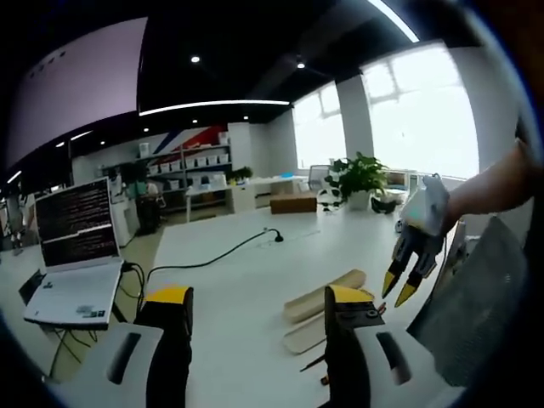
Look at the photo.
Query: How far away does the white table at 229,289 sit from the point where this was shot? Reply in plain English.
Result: Close to 46.3 centimetres.
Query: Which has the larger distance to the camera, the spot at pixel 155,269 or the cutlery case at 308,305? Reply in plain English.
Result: Looks like the spot at pixel 155,269.
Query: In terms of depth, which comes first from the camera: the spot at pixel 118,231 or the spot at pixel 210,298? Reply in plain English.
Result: It's the spot at pixel 210,298.
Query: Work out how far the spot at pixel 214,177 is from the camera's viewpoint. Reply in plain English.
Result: 386.8 centimetres, roughly.
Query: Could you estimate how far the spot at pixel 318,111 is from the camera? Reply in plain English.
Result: It's about 386.6 centimetres away.
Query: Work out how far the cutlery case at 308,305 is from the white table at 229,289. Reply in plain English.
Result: roughly 22.4 centimetres
